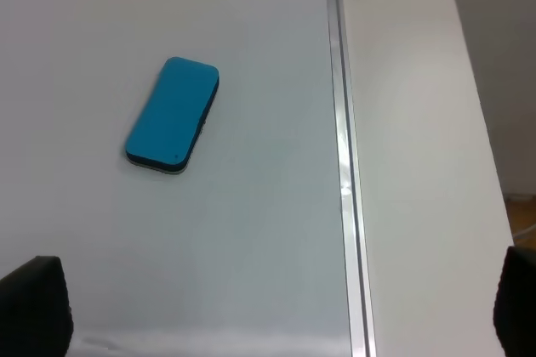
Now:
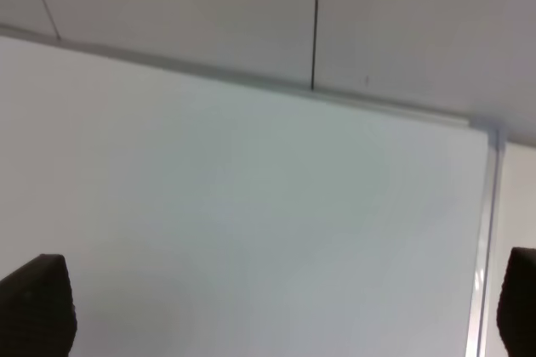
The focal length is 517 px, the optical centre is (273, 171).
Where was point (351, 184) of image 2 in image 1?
[188, 11]
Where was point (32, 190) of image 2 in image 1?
out of view
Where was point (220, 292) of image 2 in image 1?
[47, 141]
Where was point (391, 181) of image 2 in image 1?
[232, 3]
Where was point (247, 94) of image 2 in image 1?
out of view
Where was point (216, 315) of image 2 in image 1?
[46, 166]
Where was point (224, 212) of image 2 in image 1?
[33, 54]
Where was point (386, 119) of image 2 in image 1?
out of view
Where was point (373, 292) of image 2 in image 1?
[231, 114]
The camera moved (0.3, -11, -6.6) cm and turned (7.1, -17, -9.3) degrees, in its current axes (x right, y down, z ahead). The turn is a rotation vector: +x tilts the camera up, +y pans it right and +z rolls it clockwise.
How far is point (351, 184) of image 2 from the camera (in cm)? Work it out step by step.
Match in image 1: (188, 11)
Lens distortion: small
With the camera's turn undone = (188, 11) rotated by (-7.1, 17, 9.3) degrees = (364, 80)
Disparity in y = 80 - 184 = -104 px
Pixels from centre = 80 - 171 = -91 px
Depth = (focal length * move down - pixels from centre * move ahead) / disparity = (517 * (-11) - (-91) * (-6.6)) / (-104) = (-5687 - 600.6) / (-104) = -6287.6 / (-104) = 60.5 cm
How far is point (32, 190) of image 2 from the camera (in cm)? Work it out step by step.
Match in image 1: out of view, so can't triangulate
Depth by eye: about 60.0 cm
